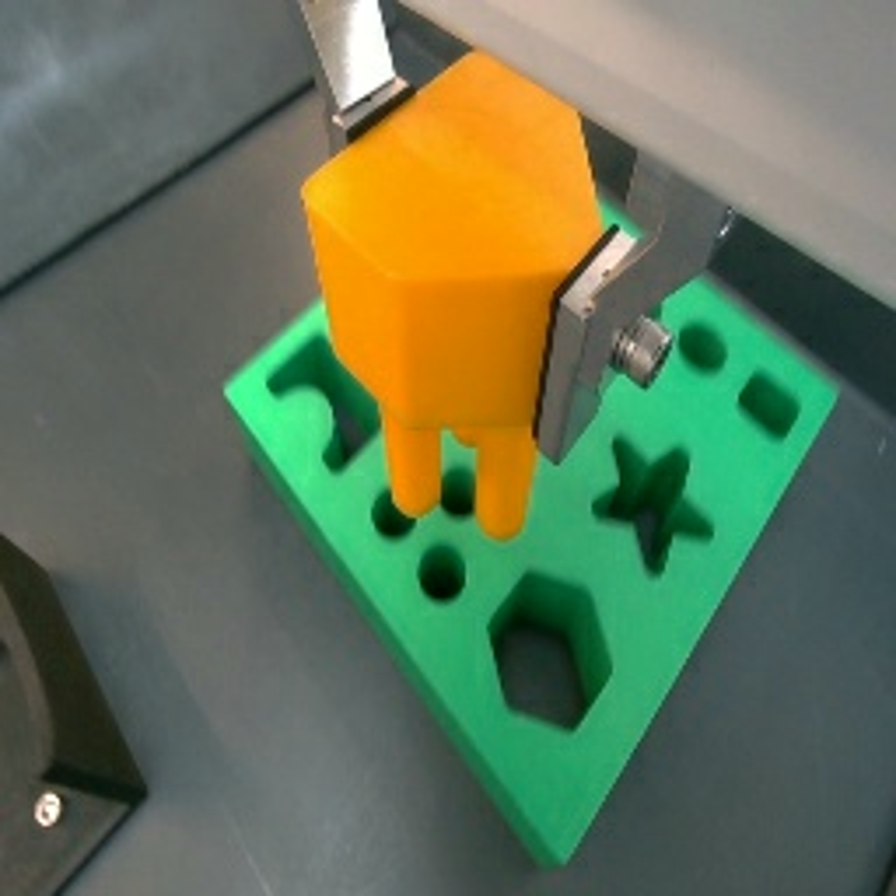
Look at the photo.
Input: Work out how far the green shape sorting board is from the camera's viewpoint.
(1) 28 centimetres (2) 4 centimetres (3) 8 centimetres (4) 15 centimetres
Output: 1
